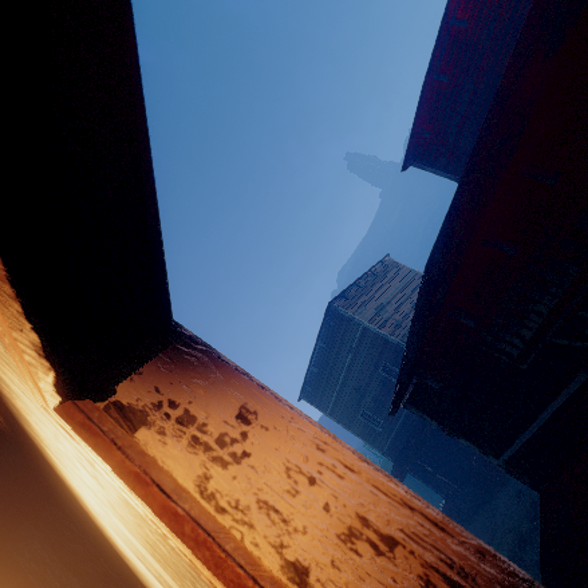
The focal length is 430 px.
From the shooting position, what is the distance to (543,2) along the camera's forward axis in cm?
572

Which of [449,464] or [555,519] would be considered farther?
[449,464]

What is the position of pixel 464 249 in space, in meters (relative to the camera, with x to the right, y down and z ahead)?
(2.51, -0.67, 6.59)

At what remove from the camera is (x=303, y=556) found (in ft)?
2.30

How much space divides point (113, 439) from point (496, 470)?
76.8ft

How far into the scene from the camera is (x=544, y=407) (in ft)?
24.2

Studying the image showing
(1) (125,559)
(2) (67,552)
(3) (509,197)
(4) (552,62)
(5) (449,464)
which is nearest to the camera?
(1) (125,559)

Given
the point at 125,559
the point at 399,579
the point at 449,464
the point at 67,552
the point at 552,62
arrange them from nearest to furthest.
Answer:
1. the point at 399,579
2. the point at 125,559
3. the point at 67,552
4. the point at 552,62
5. the point at 449,464

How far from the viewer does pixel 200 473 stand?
0.77 meters

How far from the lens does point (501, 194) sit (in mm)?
5683

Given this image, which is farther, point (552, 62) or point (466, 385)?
point (466, 385)

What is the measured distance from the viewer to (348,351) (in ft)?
82.9

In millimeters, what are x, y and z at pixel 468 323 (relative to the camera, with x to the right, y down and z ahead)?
(2796, 468, 7209)

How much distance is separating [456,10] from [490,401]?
10870mm

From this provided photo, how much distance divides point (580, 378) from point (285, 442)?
23.9ft

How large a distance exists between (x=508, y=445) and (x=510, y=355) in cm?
214

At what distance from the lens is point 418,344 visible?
26.9ft

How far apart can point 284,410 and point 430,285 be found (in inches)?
316

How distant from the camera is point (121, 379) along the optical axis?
886 mm

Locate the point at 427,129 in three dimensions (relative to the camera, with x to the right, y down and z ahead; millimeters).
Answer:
(4435, -5518, 14522)

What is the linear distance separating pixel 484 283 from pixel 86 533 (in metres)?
6.04

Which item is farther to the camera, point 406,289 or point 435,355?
point 406,289

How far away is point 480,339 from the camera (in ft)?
24.3
